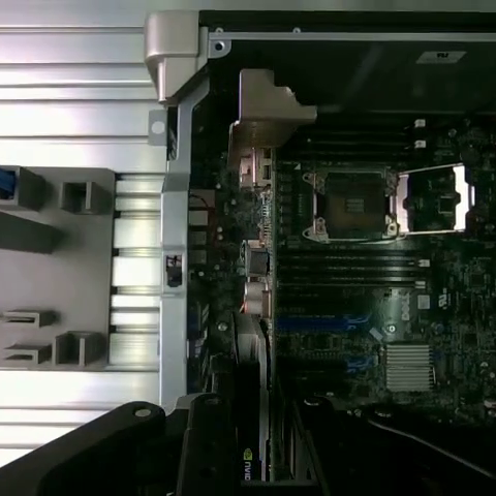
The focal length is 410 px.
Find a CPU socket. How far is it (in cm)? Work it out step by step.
Location: (351, 204)
Opposite edges: (313, 207), (389, 203)
Size in the image = √((389 - 313)² + (207 - 203)²) = 76 px
Real size ≈ 7.6 cm
Depth = focal length · real size / size in the image = 410 · 7.6 / 76 = 41.0 cm
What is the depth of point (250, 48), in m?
0.272
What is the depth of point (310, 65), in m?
0.306
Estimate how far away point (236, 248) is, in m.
0.403
